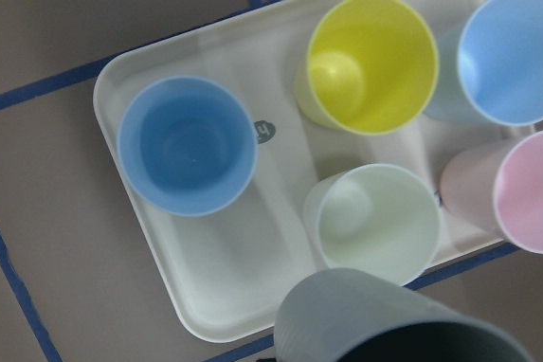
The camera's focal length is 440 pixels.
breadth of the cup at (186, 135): 7.4 centimeters
